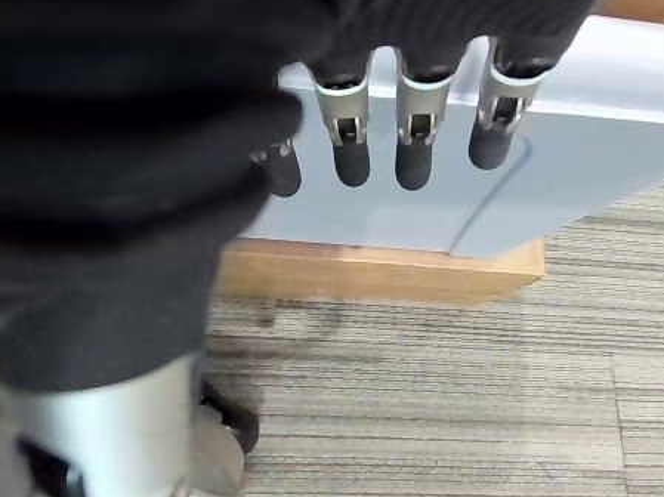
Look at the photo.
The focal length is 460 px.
Guess how far point (150,210) is from the lens.
Answer: The depth is 0.067 metres.
Point (263,68) is how far from the camera?
Answer: Roughly 0.066 metres.
ok so point (472,292) and point (312,144), which one is further away from the camera in this shot
Answer: The more distant is point (472,292).
Determine whether point (389,491) is positioned farther from the camera than point (138,56).
Answer: yes
From this vantage point, how far off is point (434,377)?
Answer: Estimated at 0.569 metres.
Give an estimate of the distance between point (138,56) and point (472,292).
Answer: About 0.496 metres, straight-line.
